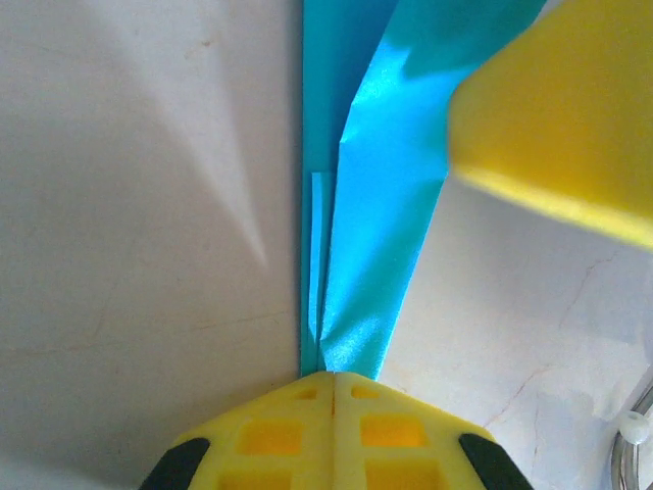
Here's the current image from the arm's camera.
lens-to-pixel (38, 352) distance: 0.06 m
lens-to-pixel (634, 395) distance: 0.22 m
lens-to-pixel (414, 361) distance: 0.11 m
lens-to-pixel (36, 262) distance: 0.06 m
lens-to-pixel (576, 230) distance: 0.16 m
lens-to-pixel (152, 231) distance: 0.07 m
